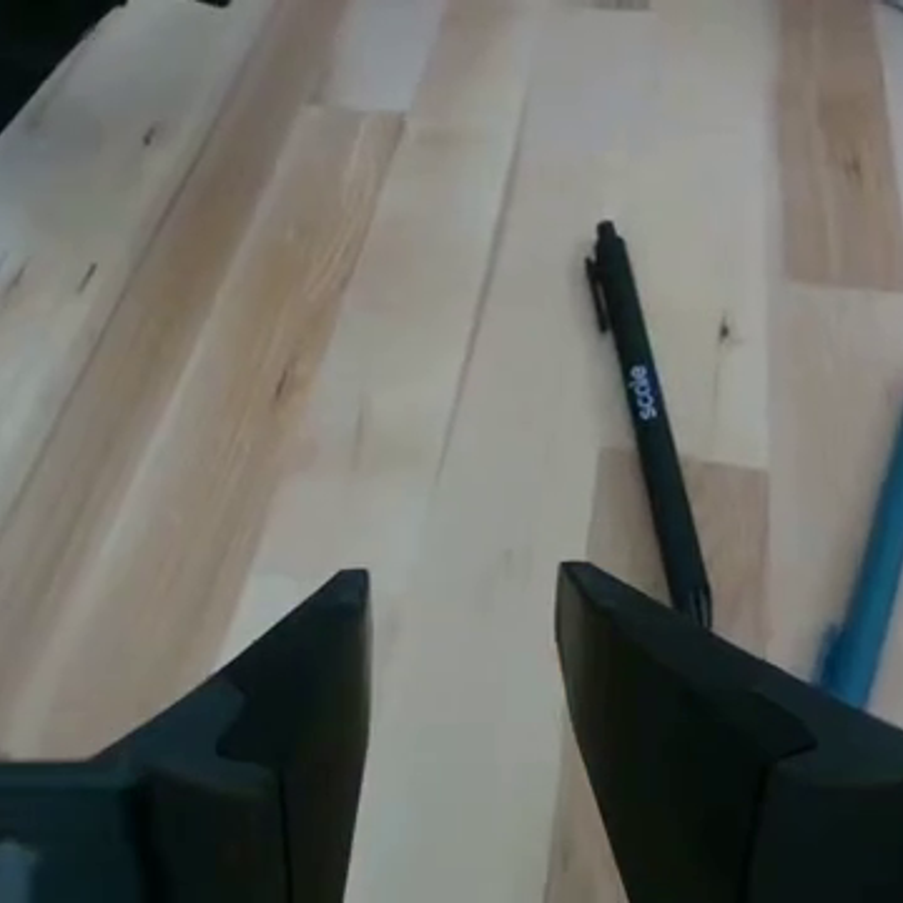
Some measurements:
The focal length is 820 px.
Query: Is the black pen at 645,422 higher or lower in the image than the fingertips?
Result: Higher
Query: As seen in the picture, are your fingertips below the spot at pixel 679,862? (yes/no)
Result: No
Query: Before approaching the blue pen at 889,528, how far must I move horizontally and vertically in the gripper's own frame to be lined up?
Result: 12.1 centimeters right, 3.3 centimeters down
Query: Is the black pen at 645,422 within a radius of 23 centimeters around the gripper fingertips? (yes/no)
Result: Yes
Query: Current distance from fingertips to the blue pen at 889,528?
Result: 15.7 centimeters
